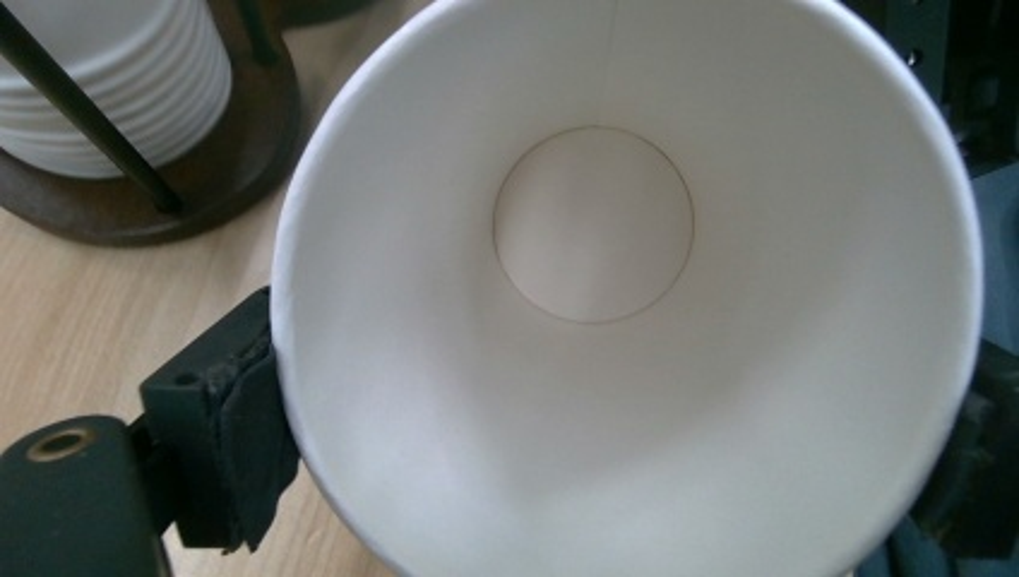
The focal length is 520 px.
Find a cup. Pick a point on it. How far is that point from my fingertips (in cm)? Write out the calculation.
Where the fingertips would meet: pixel (555, 297), depth ≈ 11.2 cm
Cup: pixel (626, 289), depth ≈ 14.3 cm
Ahead = object depth − fingertip depth = 14.3 − 11.2 = 3.1 cm
Right of the fingertips ≈ 2.2 cm
Down from the fingertips ≈ -0.2 cm
Straight-line distance = √(ahead² + right² + down²) = √(3.1² + 2.2² + (-0.2)²) = 3.8 cm
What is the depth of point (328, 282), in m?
0.08
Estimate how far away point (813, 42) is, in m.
0.07
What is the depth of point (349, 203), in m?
0.08
